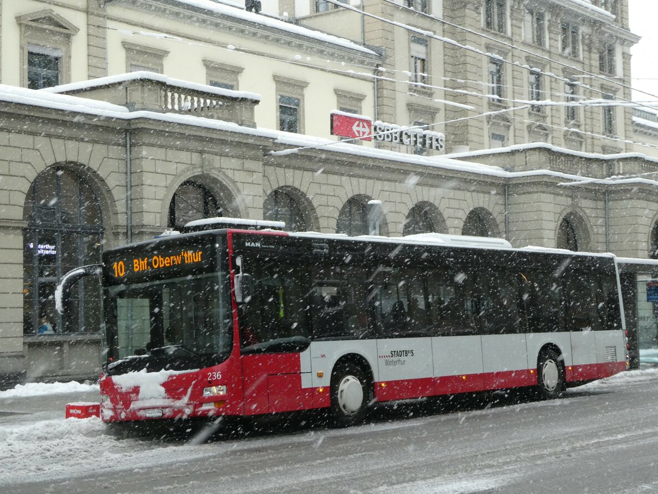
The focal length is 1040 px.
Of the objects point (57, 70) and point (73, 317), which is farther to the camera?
point (57, 70)

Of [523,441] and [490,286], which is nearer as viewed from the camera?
[523,441]

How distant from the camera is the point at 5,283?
22.9 meters

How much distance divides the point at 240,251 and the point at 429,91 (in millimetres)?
32659

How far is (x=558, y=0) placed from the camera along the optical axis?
2101 inches

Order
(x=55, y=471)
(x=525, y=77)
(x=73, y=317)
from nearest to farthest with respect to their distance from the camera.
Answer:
1. (x=55, y=471)
2. (x=73, y=317)
3. (x=525, y=77)

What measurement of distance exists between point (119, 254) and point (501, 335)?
297 inches

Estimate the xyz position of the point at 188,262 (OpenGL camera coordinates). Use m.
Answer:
(-1.94, -0.21, -14.33)

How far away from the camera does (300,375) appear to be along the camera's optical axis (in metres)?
15.0

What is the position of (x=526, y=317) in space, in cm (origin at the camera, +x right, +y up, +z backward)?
(378, -135, -1985)

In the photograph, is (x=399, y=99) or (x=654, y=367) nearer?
(x=654, y=367)

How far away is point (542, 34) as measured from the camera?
5301 cm

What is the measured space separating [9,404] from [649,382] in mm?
14316

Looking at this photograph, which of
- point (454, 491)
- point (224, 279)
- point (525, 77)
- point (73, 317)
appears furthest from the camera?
point (525, 77)

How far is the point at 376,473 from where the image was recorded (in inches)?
408

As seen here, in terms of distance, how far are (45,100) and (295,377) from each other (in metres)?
11.5

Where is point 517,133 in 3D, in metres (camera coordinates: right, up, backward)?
(9.20, 5.55, -50.63)

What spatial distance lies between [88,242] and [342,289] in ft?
36.6

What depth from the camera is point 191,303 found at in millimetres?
14178

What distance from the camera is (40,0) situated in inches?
1177

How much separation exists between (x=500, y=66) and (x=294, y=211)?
21793 mm

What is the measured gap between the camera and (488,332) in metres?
18.8

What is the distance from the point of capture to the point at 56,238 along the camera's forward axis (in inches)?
972
